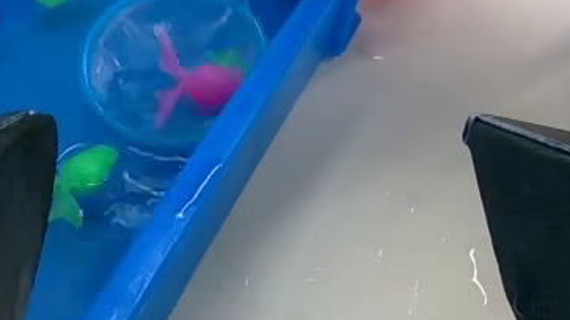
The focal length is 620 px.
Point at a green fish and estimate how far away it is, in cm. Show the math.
Position in the image: (84, 173)
Endpoints: (59, 217), (99, 145)
Span in the image = √((99 − 59)² + (217 − 145)²) = 82 px
True span ≈ 3.0 cm
Depth = focal length × true span ÷ span in the image = 620 × 3.0 ÷ 82 = 22.7 cm
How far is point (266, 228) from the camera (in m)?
0.239
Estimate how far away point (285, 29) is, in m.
0.200
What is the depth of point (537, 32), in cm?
36.3
